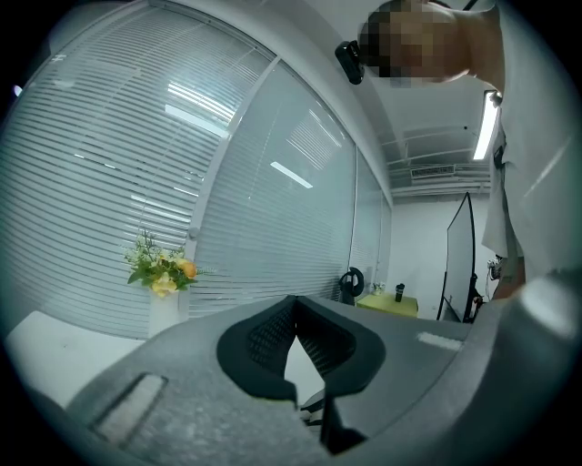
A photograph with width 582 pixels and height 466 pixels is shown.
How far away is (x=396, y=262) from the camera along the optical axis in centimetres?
249.9

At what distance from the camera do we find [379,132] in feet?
6.636

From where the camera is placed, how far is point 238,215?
492 millimetres

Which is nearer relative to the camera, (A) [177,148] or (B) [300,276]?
(A) [177,148]

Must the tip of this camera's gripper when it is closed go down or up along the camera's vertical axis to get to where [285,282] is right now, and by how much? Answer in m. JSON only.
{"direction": "down", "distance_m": 0.195}

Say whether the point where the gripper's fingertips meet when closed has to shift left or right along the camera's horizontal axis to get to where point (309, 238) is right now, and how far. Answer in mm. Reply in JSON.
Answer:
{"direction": "right", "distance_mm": 90}

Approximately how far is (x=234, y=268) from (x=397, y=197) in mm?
3732

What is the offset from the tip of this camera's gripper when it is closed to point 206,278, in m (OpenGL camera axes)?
(-0.298, -0.105, -0.301)

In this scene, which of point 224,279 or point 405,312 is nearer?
point 224,279

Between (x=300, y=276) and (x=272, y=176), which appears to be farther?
(x=300, y=276)

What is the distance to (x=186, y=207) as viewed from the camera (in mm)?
365

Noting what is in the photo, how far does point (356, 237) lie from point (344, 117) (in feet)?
3.936

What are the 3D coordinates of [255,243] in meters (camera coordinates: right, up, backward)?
(-0.149, -0.048, -0.539)

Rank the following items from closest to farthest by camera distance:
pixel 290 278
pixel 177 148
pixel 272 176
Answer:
pixel 177 148
pixel 272 176
pixel 290 278

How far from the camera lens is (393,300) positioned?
50.03 inches

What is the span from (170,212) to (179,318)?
1.102 ft

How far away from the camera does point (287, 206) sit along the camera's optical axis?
0.655 metres

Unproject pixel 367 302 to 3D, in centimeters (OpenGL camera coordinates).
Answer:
(78.6, -74.0, -123.2)

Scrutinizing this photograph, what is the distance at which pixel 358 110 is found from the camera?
1.493 meters

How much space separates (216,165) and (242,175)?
104mm

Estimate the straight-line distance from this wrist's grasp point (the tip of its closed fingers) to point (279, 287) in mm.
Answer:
558

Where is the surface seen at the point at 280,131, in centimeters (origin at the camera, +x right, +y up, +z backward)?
(-6.0, 51.6, -61.5)

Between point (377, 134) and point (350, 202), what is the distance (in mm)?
2211

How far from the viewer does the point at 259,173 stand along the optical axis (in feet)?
1.795

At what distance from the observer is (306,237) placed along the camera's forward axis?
2.432ft

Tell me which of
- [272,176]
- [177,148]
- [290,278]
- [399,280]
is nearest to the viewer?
[177,148]

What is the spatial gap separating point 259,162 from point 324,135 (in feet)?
2.139
